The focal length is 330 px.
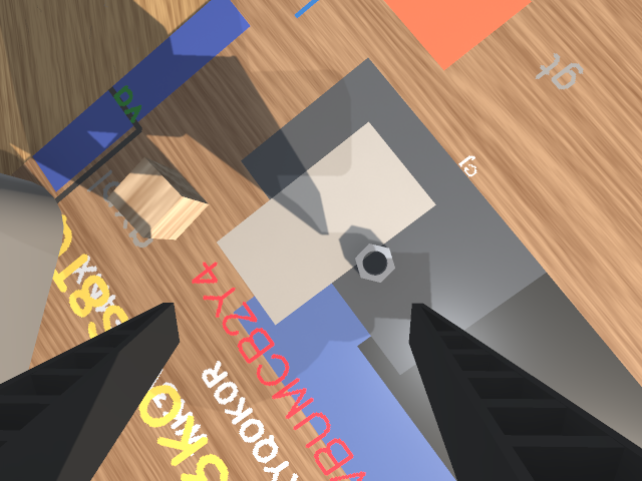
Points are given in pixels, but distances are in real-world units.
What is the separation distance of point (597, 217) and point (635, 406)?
0.216 feet

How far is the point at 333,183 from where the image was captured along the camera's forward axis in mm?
130

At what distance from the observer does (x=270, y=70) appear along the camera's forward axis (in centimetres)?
13.5

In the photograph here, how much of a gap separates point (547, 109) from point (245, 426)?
0.166m

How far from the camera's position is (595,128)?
119 millimetres

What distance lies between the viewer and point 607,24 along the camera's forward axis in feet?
0.391

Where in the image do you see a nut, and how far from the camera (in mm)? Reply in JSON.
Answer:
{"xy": [378, 276], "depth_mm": 120}

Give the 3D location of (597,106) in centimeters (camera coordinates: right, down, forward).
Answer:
(9.9, -4.8, 11.9)

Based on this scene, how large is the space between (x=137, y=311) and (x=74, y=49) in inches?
4.75

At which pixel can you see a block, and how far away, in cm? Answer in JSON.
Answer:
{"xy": [156, 200], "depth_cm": 11.7}

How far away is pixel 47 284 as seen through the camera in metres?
0.143

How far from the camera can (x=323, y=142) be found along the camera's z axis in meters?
0.131

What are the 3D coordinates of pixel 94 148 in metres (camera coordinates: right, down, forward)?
(-0.098, -0.040, 0.144)

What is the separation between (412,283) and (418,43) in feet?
0.301

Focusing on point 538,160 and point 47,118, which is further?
point 47,118

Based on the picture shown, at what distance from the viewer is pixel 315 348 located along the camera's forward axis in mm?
129

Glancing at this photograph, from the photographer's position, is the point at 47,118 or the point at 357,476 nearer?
the point at 357,476

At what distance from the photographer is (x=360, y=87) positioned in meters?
0.130
